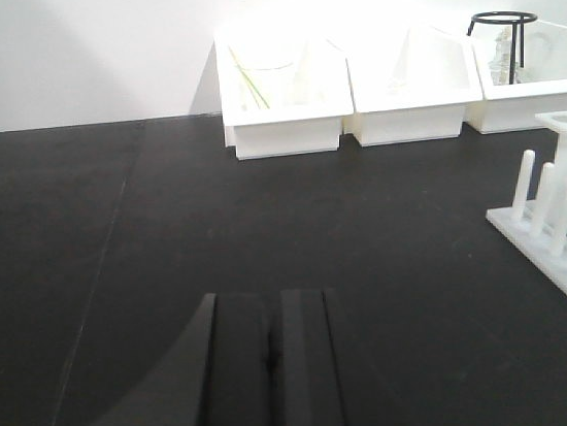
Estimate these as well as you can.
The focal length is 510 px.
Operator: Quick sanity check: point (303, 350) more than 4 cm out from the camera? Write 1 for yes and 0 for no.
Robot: 1
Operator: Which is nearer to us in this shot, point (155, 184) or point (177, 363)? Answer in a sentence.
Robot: Of point (177, 363) and point (155, 184), the one nearer the lens is point (177, 363).
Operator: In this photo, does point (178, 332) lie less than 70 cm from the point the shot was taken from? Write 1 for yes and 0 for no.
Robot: 1
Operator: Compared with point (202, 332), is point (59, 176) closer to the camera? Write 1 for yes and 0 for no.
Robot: 0
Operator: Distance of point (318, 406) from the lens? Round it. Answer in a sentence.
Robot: From the lens, point (318, 406) is about 8 cm away.
